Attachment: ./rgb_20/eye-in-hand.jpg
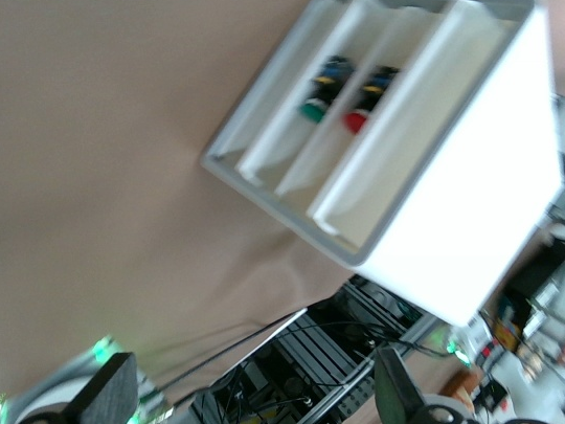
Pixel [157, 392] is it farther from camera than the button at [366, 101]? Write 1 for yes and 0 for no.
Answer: 1
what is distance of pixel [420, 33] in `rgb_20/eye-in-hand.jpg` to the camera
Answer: 42.3 centimeters.
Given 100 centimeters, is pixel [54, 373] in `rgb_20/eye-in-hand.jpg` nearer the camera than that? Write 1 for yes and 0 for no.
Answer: 1
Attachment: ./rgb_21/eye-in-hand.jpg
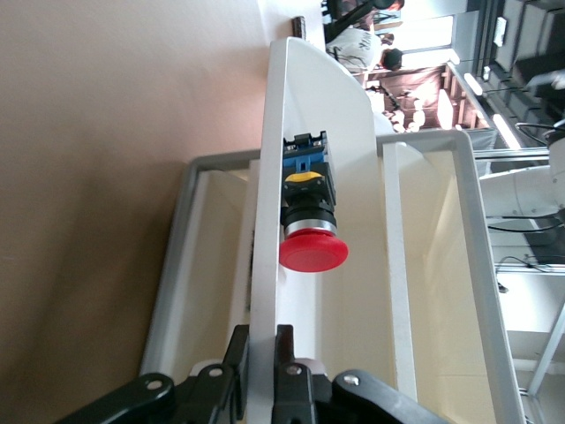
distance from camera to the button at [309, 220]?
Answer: 18.2 centimeters.
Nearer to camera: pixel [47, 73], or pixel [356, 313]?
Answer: Pixel [47, 73].
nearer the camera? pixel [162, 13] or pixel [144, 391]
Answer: Pixel [144, 391].
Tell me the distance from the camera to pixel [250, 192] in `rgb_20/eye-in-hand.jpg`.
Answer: 45.4 centimeters.
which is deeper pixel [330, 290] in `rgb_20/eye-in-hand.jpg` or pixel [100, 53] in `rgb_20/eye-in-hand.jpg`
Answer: Pixel [330, 290] in `rgb_20/eye-in-hand.jpg`.
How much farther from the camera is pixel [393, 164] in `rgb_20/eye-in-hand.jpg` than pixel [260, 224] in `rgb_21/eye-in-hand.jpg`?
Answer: 19.9 centimeters.
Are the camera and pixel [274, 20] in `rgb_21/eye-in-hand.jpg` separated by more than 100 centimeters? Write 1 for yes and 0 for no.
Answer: 0
